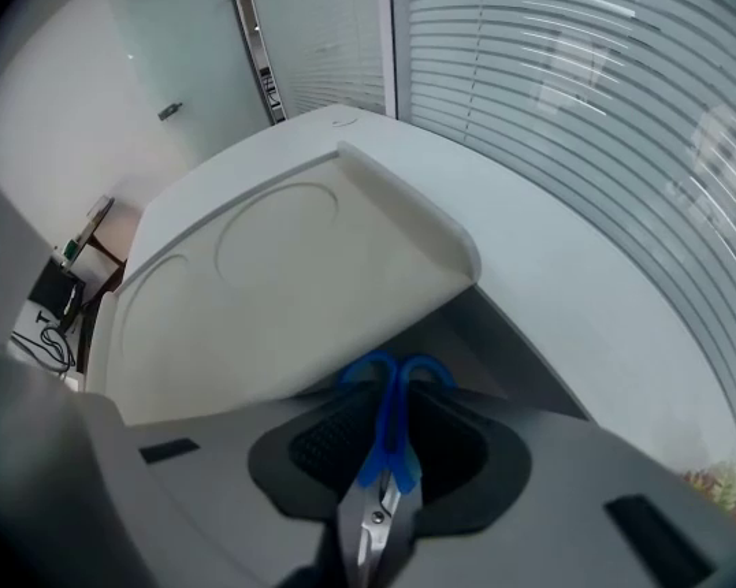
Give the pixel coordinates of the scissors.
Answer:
(387, 461)

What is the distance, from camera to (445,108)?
0.271 meters

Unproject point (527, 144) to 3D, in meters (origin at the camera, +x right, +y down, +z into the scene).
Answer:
(0.223, -0.213, 0.201)

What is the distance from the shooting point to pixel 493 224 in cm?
18.5

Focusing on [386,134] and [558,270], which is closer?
[558,270]

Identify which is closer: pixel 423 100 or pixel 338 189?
pixel 338 189

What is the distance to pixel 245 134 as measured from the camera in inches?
58.35

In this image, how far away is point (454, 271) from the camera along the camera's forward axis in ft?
0.264

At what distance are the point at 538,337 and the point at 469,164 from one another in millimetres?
240

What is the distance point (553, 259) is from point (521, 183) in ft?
0.406

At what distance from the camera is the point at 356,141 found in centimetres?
30.3

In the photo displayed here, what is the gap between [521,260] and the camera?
0.162 metres

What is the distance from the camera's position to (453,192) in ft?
0.701

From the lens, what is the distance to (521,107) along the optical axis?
0.562 ft

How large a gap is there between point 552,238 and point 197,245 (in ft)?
1.050

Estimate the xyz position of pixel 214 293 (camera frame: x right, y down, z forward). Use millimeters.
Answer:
(-85, 1, 102)

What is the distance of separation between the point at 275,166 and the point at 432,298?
0.365 metres

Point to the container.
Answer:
(504, 346)

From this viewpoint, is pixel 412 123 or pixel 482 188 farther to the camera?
pixel 412 123
